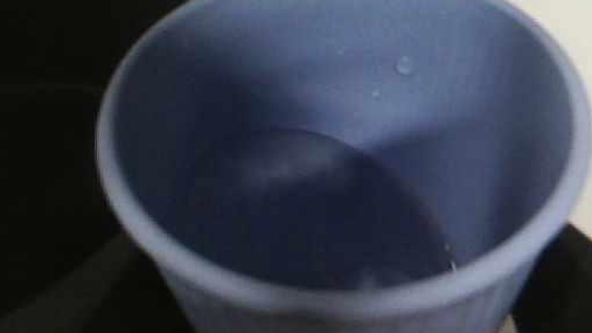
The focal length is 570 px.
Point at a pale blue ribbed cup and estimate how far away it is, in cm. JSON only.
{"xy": [346, 162], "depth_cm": 14.5}
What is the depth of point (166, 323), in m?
0.103
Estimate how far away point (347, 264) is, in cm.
14.1
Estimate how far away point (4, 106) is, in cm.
25.8
